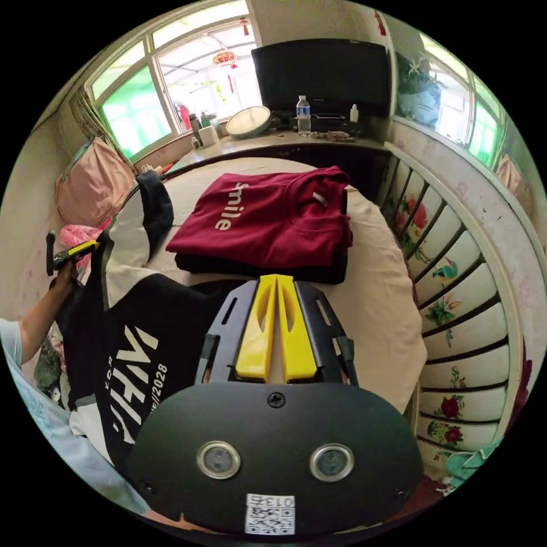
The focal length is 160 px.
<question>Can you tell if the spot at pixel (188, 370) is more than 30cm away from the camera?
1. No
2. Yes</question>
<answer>1. No</answer>
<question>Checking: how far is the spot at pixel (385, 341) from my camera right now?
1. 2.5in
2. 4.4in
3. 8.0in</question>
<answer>3. 8.0in</answer>
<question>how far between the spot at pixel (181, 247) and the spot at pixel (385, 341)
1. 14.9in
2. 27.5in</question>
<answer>1. 14.9in</answer>
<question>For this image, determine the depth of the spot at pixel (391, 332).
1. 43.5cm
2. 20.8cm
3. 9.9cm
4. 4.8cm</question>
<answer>2. 20.8cm</answer>
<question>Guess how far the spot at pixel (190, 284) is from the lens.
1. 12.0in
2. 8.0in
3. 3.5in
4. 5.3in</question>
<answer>1. 12.0in</answer>
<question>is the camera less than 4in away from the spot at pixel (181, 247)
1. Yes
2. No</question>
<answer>2. No</answer>
